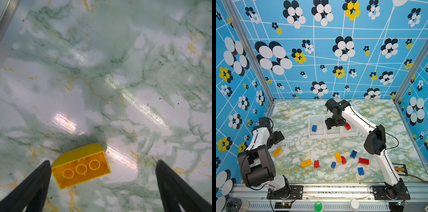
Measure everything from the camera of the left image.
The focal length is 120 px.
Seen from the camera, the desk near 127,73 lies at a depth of 136 millimeters.
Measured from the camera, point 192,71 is 143 millimeters away.
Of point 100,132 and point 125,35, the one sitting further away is point 100,132.
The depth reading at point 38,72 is 126 millimeters.
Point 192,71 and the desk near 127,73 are 78 millimeters apart.
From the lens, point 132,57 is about 131 millimeters away.
